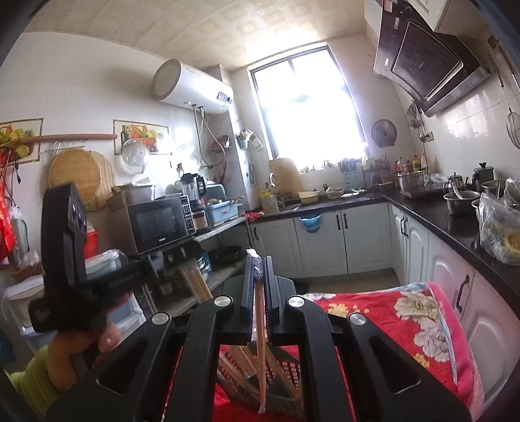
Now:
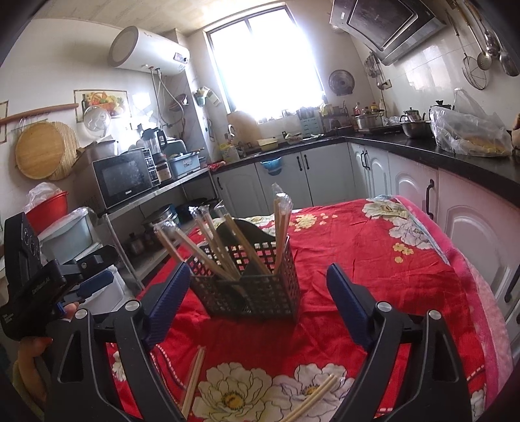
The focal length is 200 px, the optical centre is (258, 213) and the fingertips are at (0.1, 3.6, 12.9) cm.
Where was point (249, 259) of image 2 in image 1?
[276, 375]
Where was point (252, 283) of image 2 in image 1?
[274, 399]
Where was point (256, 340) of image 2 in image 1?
out of view
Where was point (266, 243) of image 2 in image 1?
[293, 364]
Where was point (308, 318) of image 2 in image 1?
out of view
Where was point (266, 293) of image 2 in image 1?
[285, 406]
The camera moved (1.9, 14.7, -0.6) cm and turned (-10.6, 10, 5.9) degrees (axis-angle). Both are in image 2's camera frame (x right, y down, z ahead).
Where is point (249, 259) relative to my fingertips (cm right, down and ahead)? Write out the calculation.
Match in image 1: (276, 375)
Lens distortion: too large to triangulate
Depth by eye ~ 30.9 cm
Right of the camera = (x - centre x) * depth / focal length = (249 - 258) * 30.9 / 200 = -1.4 cm
Down from the camera = (y - centre y) * depth / focal length = (259 - 213) * 30.9 / 200 = 7.1 cm
Offset = (right, down, depth) - fingertips = (-1.4, 7.1, 30.9) - (0.1, 3.6, 12.9) = (-1.5, 3.5, 18.0) cm
Between the fingers? no
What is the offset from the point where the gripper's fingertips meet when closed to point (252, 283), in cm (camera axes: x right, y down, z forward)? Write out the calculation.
Match in image 1: (274, 399)
Lens distortion: too large to triangulate
Depth by eye ~ 26.8 cm
Right of the camera ~ -0.8 cm
Down from the camera ~ 9.9 cm
Offset = (right, down, depth) - fingertips = (-0.8, 9.9, 26.8) - (0.1, 3.6, 12.9) = (-0.9, 6.3, 13.9) cm
Between the fingers? no
